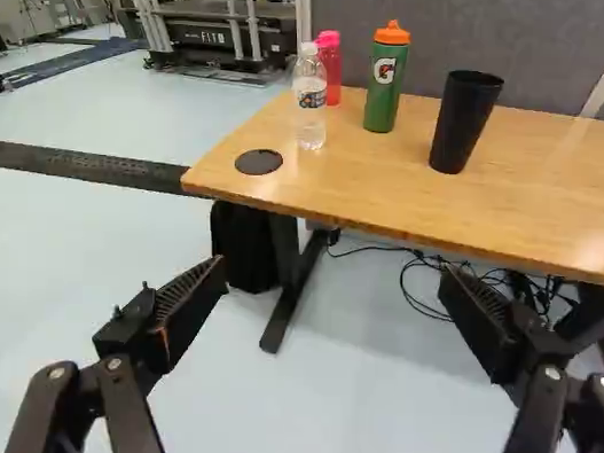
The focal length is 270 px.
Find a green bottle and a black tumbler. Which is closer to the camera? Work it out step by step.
Green bottle: pixel (391, 45), depth ≈ 52.2 cm
Black tumbler: pixel (472, 91), depth ≈ 41.6 cm
Comparison: 41.6 < 52.2
Closer: black tumbler
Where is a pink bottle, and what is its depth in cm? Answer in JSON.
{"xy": [329, 39], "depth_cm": 66.1}
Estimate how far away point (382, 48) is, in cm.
53.1
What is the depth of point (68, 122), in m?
2.178
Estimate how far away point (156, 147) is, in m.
1.906
